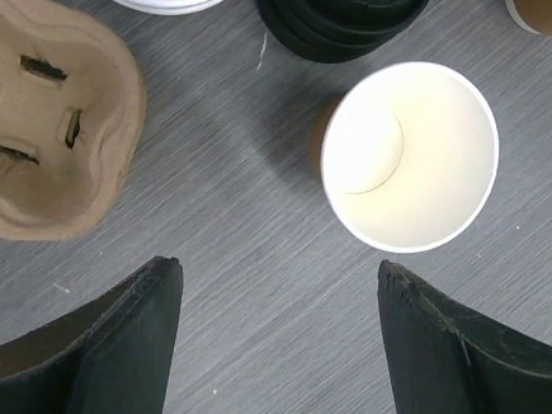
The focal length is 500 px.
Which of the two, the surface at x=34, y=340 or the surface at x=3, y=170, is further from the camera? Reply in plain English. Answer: I'd go with the surface at x=3, y=170.
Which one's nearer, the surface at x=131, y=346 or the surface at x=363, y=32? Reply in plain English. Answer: That's the surface at x=131, y=346.
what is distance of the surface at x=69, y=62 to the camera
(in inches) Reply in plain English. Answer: It's 9.3 inches away.
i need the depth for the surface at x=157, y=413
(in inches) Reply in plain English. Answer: Maybe 4.9 inches.
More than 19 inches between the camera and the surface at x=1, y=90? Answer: No.
